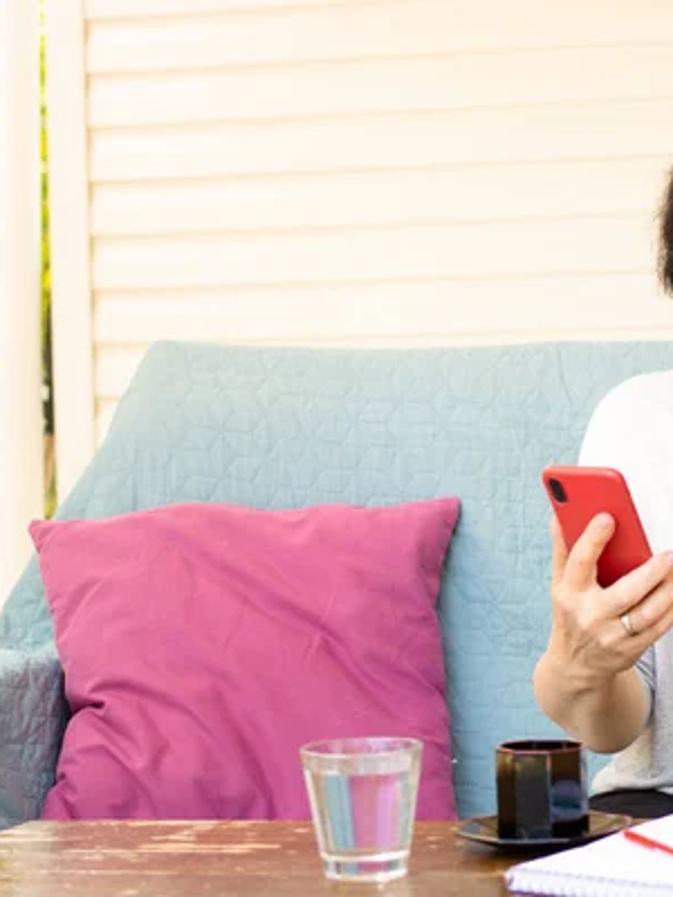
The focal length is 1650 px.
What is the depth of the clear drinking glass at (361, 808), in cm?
115.8
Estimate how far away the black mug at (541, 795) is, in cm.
125.3
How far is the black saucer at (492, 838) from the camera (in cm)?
128.0
